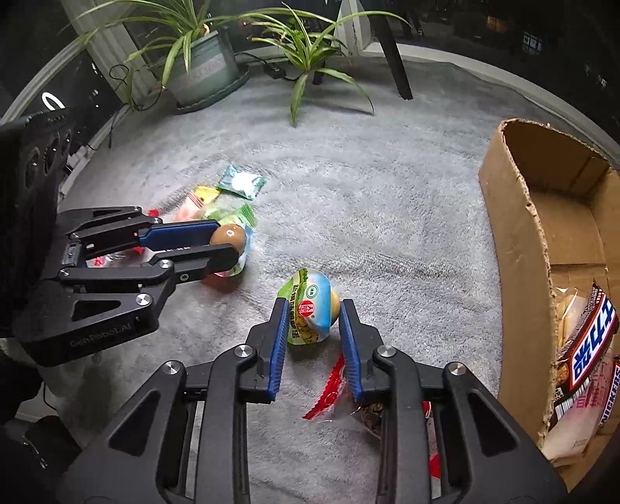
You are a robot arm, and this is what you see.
the surface at (293, 176) camera depth:
19.5 centimetres
dist the surface at (225, 262) to the surface at (167, 159):
22.4 centimetres
line length the surface at (275, 56) to the surface at (316, 190):
37.2 centimetres
distance from camera to the surface at (304, 309):
11.6 centimetres
